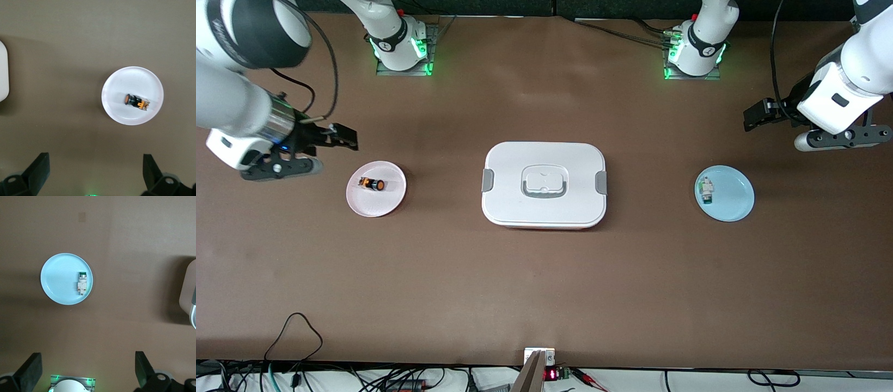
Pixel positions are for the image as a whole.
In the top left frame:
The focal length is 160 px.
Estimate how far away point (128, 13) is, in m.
0.429
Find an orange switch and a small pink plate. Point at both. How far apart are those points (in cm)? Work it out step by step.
Orange switch: at (136, 101), depth ≈ 46.4 cm
Small pink plate: at (140, 79), depth ≈ 47.8 cm
Offset in the image plane ≈ 6.9 cm
Depth offset = 47.8 - 46.4 = 1.4 cm
Straight-line distance = √(offset in the image plane² + depth offset²) = √(6.9² + 1.4²) = 7.0 cm
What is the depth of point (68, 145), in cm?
56.7
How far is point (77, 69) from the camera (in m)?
0.483
